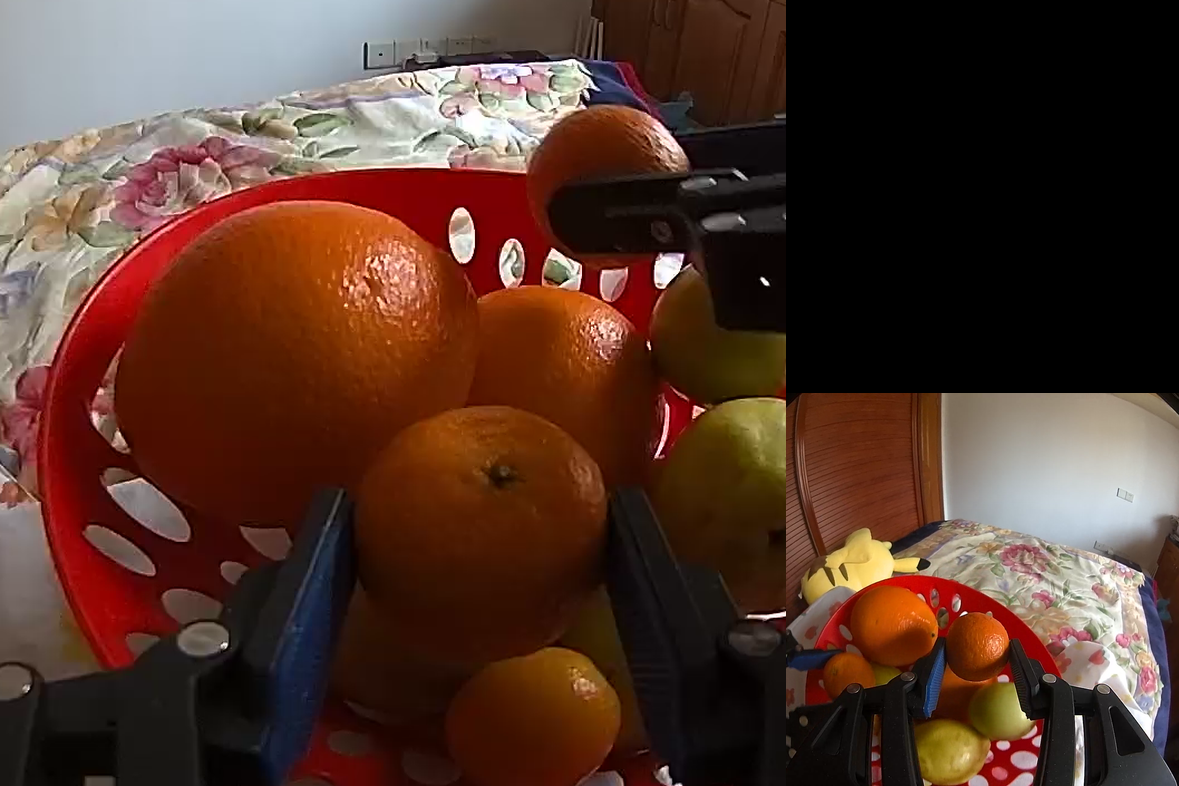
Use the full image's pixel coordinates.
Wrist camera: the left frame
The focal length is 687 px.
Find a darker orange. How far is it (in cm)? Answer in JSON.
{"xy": [602, 151], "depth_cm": 16.9}
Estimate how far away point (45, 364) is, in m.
0.632
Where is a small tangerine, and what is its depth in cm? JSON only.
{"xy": [534, 723], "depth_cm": 12.2}
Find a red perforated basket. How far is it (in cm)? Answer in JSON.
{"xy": [78, 396], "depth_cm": 14.0}
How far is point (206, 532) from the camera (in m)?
0.167
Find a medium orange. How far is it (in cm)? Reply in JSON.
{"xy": [479, 528], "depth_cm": 10.1}
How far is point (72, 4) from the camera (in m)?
1.434
